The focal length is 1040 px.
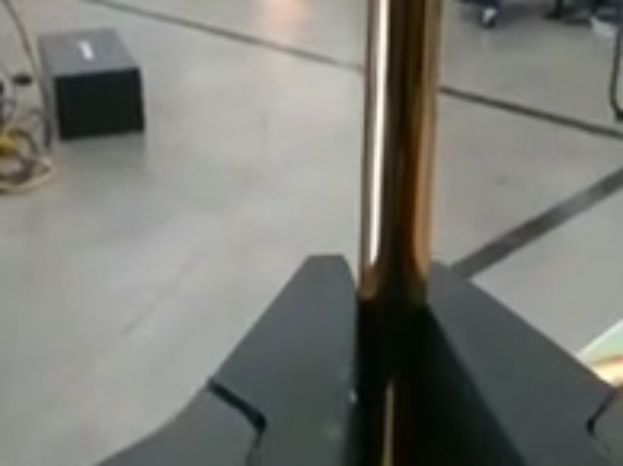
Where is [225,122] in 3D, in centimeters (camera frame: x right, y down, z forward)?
(-26.5, -33.9, 313.3)

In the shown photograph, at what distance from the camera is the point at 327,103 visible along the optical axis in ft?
10.74

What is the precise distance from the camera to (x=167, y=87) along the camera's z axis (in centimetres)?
343.0

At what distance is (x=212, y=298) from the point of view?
223.0 cm

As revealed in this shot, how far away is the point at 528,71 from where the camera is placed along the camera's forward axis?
358.8 cm

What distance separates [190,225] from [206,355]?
22.86 inches

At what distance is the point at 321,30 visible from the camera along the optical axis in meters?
3.99

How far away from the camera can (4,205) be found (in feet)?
8.65

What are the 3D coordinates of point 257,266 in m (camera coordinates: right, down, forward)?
(-0.125, 0.071, 2.361)

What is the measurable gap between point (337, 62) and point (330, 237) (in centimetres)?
131.5

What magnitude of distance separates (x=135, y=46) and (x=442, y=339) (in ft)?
12.63

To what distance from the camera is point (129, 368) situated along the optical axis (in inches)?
78.78

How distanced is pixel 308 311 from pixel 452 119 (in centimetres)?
314.0

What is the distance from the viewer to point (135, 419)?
186.1 centimetres

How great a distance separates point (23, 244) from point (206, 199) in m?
0.48

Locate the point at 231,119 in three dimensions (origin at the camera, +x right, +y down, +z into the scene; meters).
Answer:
(-0.248, -0.352, 3.160)

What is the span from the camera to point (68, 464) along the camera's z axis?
69.09 inches
